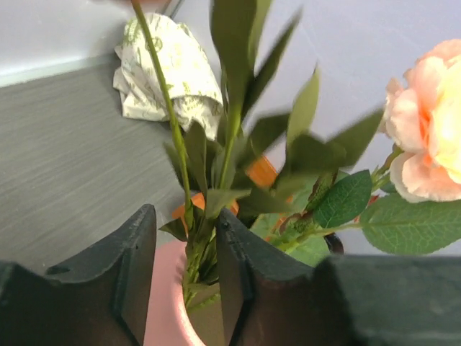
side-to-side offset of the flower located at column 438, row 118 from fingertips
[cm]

right: 11.0 centimetres

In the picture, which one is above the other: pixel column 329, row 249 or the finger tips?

the finger tips

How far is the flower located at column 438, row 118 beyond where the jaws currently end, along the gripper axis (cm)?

2.1 centimetres

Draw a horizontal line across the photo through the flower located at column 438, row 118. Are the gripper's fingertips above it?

no

